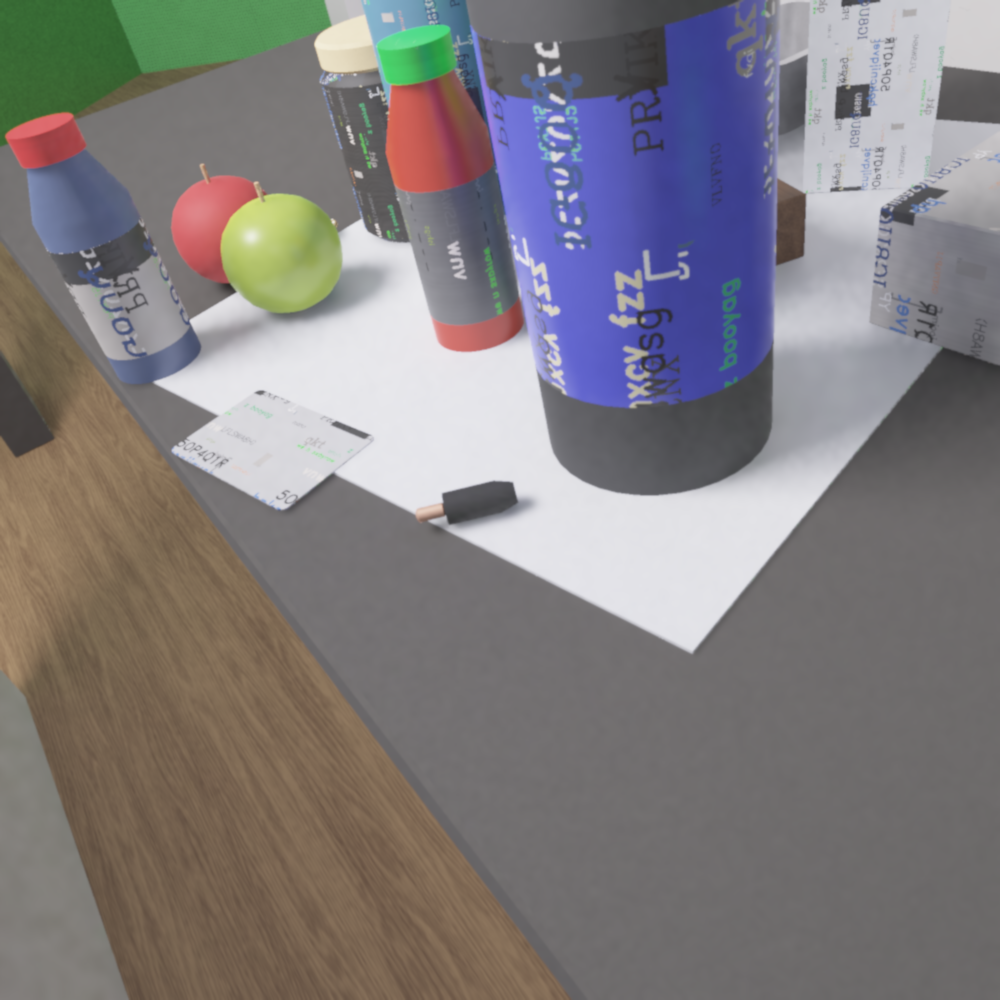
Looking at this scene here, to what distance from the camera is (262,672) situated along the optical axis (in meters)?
1.169

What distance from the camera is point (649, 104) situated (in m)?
0.230

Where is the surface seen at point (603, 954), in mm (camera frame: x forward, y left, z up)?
(207, -24, -107)

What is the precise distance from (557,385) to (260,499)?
0.136 m

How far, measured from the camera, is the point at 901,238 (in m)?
0.342

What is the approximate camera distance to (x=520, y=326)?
426 millimetres

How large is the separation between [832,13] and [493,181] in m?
0.191

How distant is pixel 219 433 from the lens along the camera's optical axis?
40.6cm

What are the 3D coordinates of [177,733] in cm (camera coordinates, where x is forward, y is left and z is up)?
(111.8, 41.1, -29.8)

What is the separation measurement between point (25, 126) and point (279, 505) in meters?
0.218

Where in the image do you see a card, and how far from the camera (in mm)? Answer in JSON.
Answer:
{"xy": [272, 448], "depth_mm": 389}

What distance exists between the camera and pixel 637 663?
0.877 ft

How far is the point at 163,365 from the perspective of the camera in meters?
0.454

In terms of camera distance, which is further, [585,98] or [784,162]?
[784,162]

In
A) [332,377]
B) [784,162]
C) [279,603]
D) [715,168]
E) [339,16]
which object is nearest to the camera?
[715,168]

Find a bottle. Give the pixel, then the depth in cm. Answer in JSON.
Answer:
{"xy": [103, 253], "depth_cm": 41.3}

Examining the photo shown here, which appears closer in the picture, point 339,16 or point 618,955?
point 618,955

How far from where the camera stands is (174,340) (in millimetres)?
453

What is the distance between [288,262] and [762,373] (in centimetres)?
25.7
